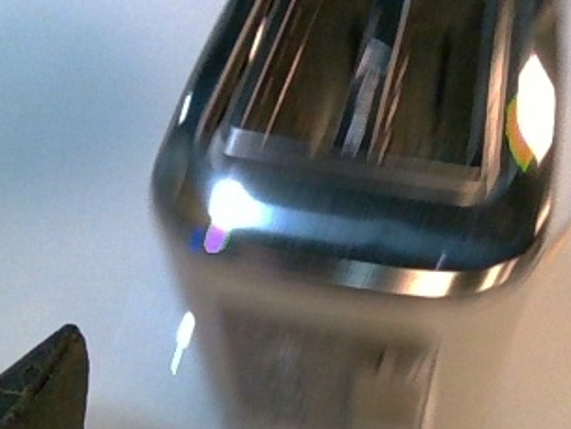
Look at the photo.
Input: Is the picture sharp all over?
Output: No, much of it is blurry.
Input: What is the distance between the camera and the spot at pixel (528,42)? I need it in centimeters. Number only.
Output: 31.2
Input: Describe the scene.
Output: A shiny metallic object with rounded corners and long openings in its top, resembling a toaster, stands on a pale surface. Bright glare reflects off its edge, and the picture is blurry. A dark tip, likely part of the gripper, shows at the lower left.
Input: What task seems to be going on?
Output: Possibly reaching toward a toaster
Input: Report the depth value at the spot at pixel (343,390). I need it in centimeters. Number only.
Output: 31.0
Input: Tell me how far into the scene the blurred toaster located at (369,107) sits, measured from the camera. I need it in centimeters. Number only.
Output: 29.1
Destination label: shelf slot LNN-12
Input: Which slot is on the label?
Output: Slot LNN-12
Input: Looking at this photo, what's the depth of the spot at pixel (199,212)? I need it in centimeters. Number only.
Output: 26.5
